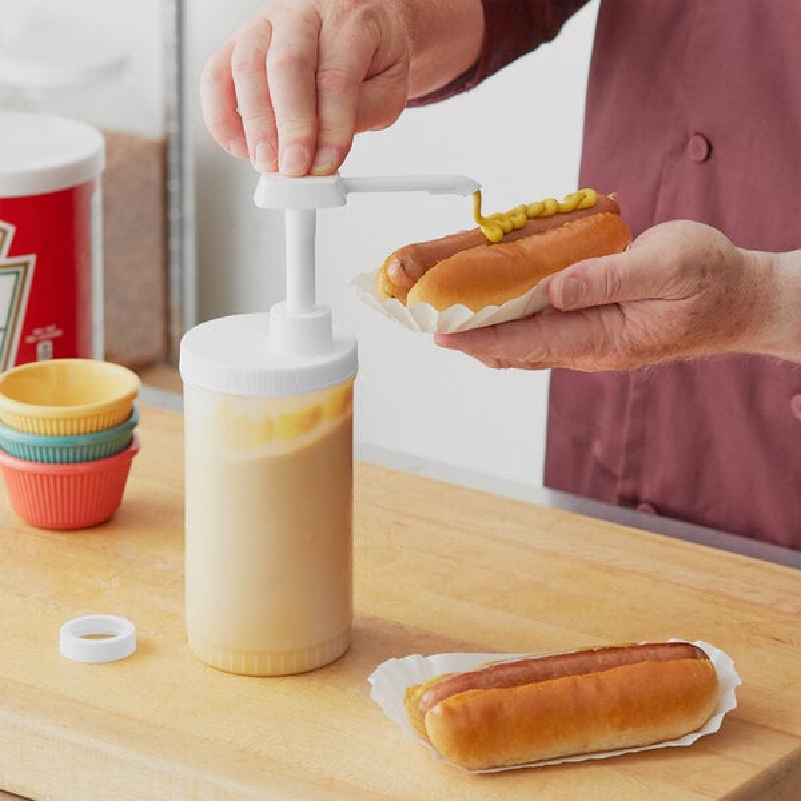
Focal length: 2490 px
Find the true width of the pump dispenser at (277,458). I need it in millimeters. Around 85 mm, I'd say.
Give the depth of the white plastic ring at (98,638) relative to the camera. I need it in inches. Approximately 53.5 in.
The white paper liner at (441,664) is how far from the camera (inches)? 51.3 in or so.
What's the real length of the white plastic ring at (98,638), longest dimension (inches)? close to 1.6 in
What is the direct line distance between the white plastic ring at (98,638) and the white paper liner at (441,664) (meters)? Around 0.195 m.
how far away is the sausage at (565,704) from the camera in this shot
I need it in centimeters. It's roughly 121.6 cm from the lens.
